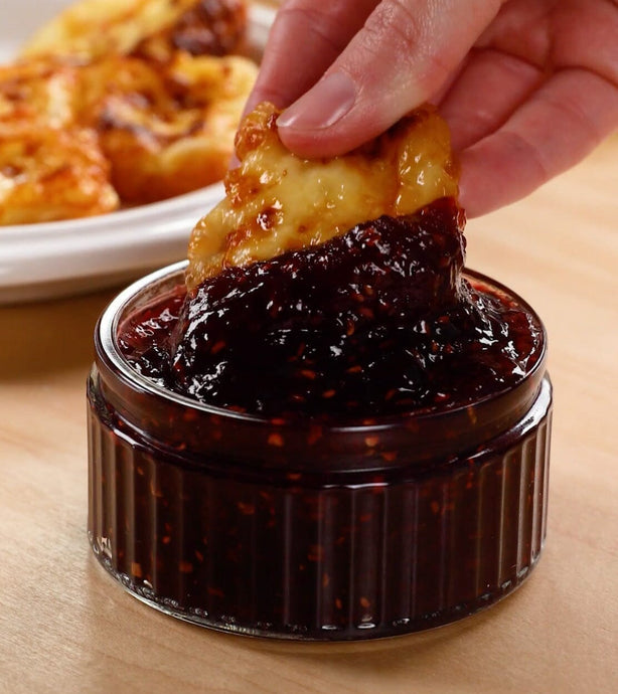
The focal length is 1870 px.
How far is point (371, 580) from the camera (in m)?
0.336
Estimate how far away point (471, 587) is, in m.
0.346
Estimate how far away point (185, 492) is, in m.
0.335
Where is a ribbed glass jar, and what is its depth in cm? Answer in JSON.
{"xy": [313, 501], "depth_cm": 32.8}
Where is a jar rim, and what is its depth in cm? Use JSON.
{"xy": [337, 422], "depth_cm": 32.3}
